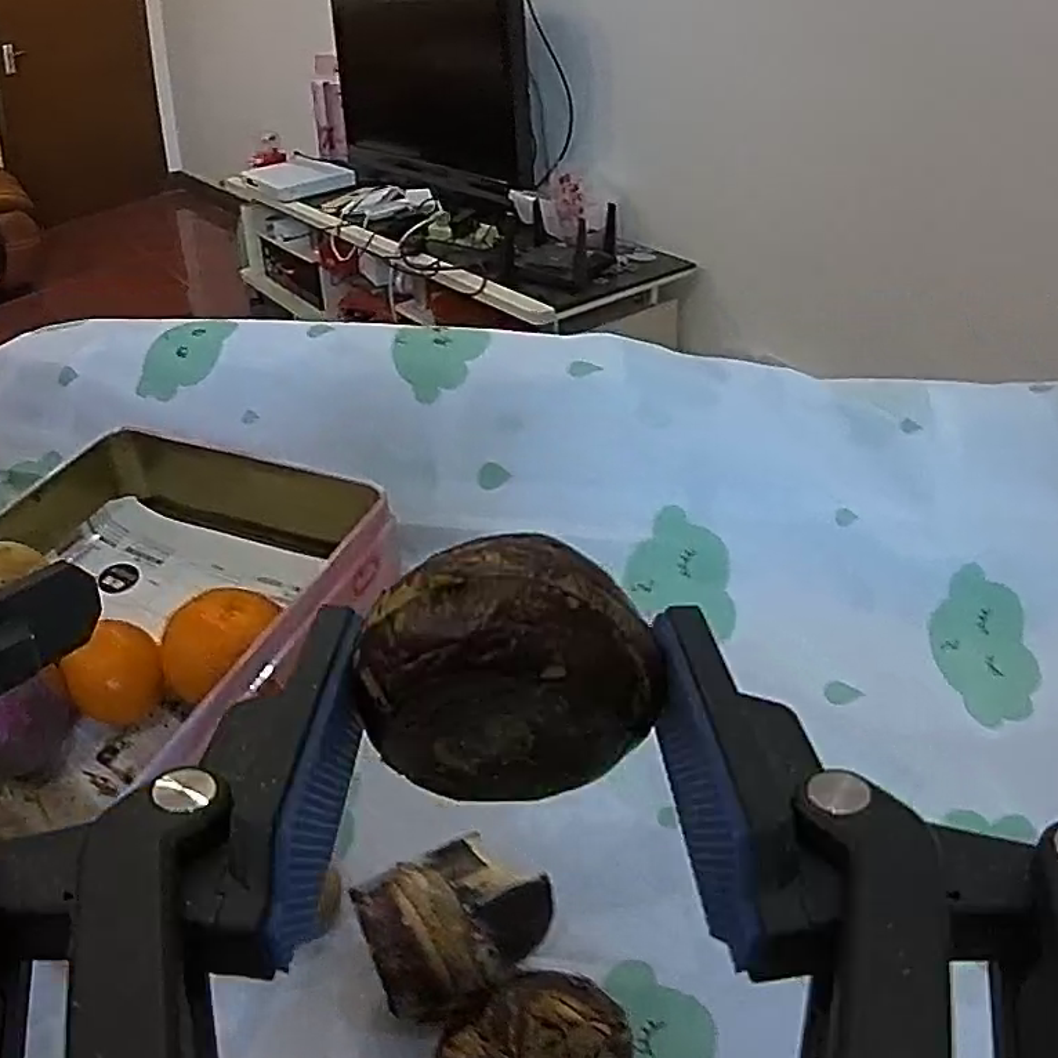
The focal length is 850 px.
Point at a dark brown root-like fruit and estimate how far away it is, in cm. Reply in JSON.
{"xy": [508, 669], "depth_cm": 9.6}
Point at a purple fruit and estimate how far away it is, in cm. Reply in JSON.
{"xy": [18, 731], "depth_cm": 22.2}
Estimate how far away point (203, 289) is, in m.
2.965
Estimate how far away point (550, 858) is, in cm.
22.1
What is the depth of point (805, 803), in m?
0.072
